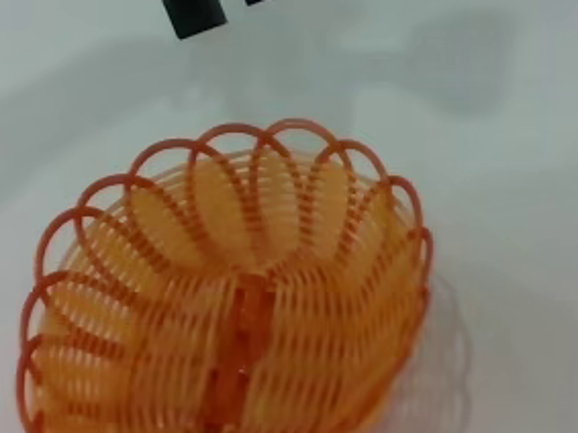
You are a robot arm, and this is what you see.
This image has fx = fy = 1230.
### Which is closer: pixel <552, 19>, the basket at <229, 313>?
The basket at <229, 313>.

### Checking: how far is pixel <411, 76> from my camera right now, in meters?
0.632 m.

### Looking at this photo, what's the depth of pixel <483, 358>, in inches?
18.6 in.

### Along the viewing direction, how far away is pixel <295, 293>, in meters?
0.493 m.

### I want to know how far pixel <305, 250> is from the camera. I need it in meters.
0.512 m.

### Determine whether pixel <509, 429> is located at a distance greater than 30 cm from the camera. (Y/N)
Y.

